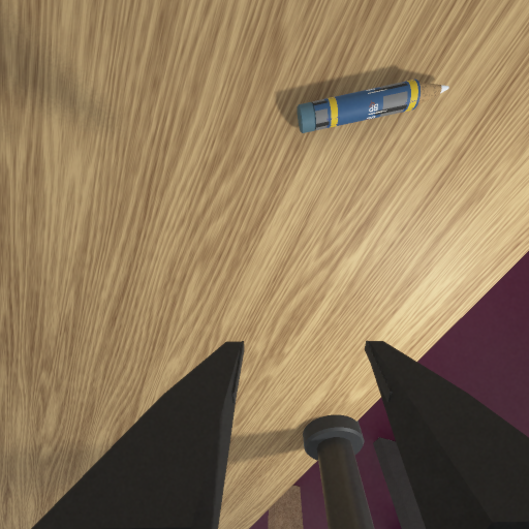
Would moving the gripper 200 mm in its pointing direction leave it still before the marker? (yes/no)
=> no
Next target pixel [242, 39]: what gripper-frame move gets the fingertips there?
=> left by 35 mm, up by 149 mm and forward by 128 mm
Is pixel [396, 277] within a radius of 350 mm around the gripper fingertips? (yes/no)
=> yes
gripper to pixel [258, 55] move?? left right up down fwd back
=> left by 24 mm, up by 141 mm and forward by 128 mm
